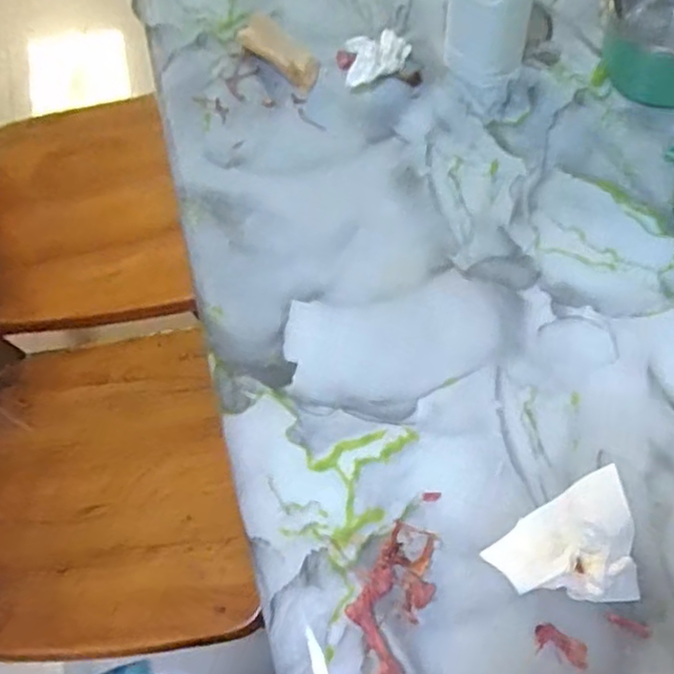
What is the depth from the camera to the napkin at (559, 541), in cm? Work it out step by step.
Edge pixels: (479, 554), (631, 554)
Physical size parallel to the image plane ≈ 12.0 cm
Apparent size = 631 - 479 = 152 px
Focal length ≈ 680 px
Depth = focal length · physical size / apparent size = 680 · 12.0 / 152 = 53.7 cm
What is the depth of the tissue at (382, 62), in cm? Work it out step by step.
Edge pixels: (344, 47), (411, 47)
Physical size parallel to the image plane ≈ 7.6 cm
Apparent size = 411 - 344 = 67 px
Depth = focal length · physical size / apparent size = 680 · 7.6 / 67 = 77.1 cm
